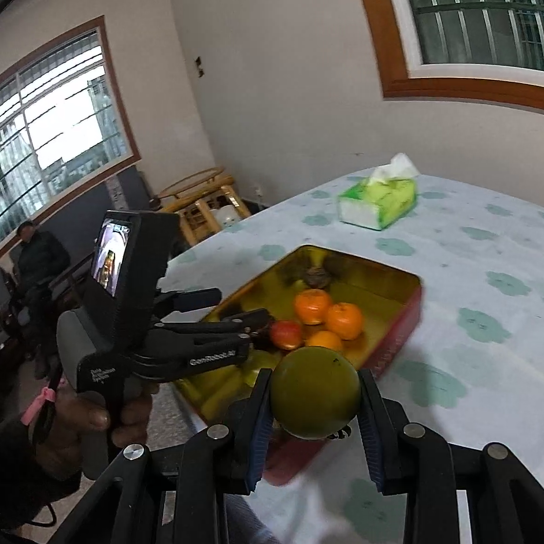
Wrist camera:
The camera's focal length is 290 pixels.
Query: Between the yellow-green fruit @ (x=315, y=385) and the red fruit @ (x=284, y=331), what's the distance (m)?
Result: Approximately 0.195 m.
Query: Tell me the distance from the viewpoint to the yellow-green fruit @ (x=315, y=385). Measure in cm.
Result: Approximately 9.5 cm.
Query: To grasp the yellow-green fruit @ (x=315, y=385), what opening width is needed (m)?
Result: Approximately 0.032 m.
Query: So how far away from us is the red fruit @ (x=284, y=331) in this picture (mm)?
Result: Approximately 288 mm.
